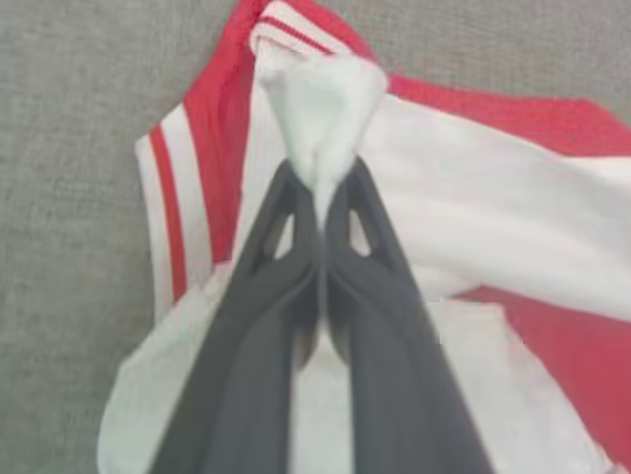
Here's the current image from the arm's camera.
- pixel (595,392) or pixel (55,5) in front: pixel (55,5)
- pixel (20,380) depth value: 6.2 inches
- 3D dist pixel (46,455) to pixel (20,380): 0.7 inches
- pixel (185,281) camera range: 6.7 inches
- lens-to-pixel (194,284) distance: 6.7 inches
- distance from camera to pixel (70,280): 6.4 inches
- estimated depth of pixel (46,455): 6.2 inches
